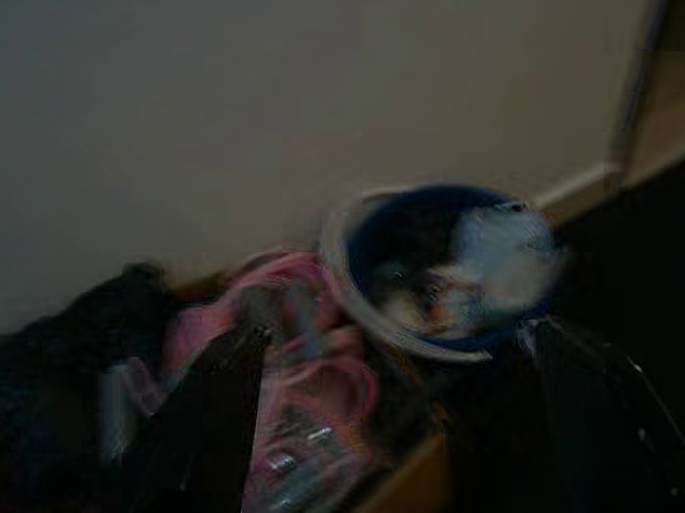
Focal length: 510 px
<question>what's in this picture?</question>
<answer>A dark, blurry view of a round blue container with a pale rim holding some light-coloured items, beside a pile of pink and dark things against a plain wall, with dark gripper fingers in front.</answer>
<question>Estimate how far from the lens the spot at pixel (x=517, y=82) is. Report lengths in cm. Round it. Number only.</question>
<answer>83</answer>
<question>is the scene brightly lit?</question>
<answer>No, it's very dark.</answer>
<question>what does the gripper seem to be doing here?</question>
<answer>Possibly tidying items into a bin, though it's unclear.</answer>
